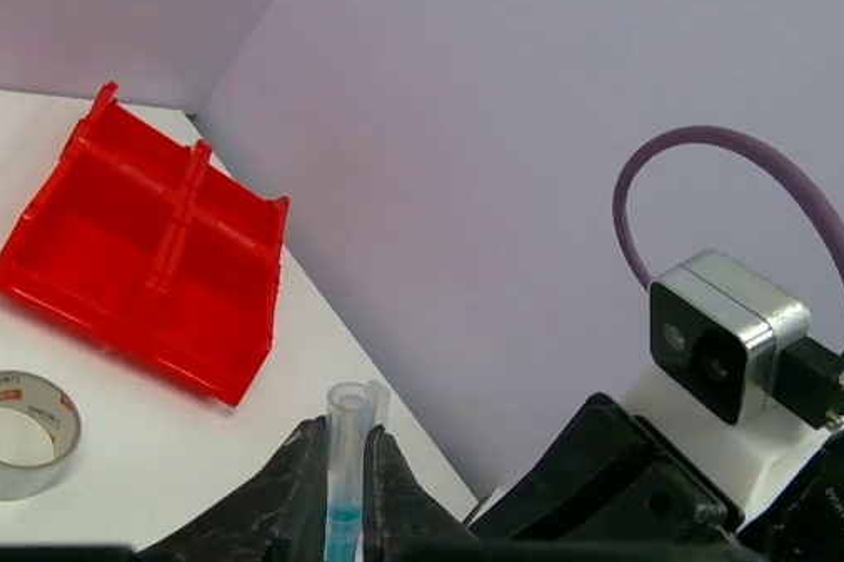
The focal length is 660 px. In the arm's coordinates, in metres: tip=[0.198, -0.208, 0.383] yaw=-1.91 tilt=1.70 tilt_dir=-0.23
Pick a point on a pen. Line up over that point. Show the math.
Pen: pixel (341, 481)
Spot straight below the gripper: (345, 443)
Error right in the picture ≈ 0.005 m
Error up in the picture ≈ -0.003 m
Picture right, in the arm's axes = (cos(yaw), sin(yaw)) = (cos(-1.91), sin(-1.91)) = (-0.333, -0.943)
Picture up, in the arm's axes = (-sin(yaw), cos(yaw)) = (0.943, -0.333)
Move = error right × picture right + error up × picture up = 0.005 × (-0.333, -0.943) + (-0.003) × (0.943, -0.333) = (-0.004, -0.004) m
Target = tip + move = (0.198, -0.208) + (-0.004, -0.004) = (0.194, -0.212) m
Distance to move = √((-0.004)² + (-0.004)²) = 0.006 m
Lined up before the move (within 0.02 m)? 0.006 < 0.02, so yes
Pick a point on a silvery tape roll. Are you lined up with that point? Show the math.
Silvery tape roll: pixel (9, 436)
Spot straight below the gripper: (345, 443)
Error right in the picture ≈ -0.050 m
Error up in the picture ≈ 0.234 m
Picture right, in the arm's axes = (cos(yaw), sin(yaw)) = (cos(-1.91), sin(-1.91)) = (-0.333, -0.943)
Picture up, in the arm's axes = (-sin(yaw), cos(yaw)) = (0.943, -0.333)
Move = error right × picture right + error up × picture up = -0.050 × (-0.333, -0.943) + 0.234 × (0.943, -0.333) = (0.237, -0.031) m
Target = tip + move = (0.198, -0.208) + (0.237, -0.031) = (0.435, -0.239) m
Distance to move = √(0.237² + (-0.031)²) = 0.239 m
Lined up (within 0.02 m)? 0.239 ≥ 0.02, so no
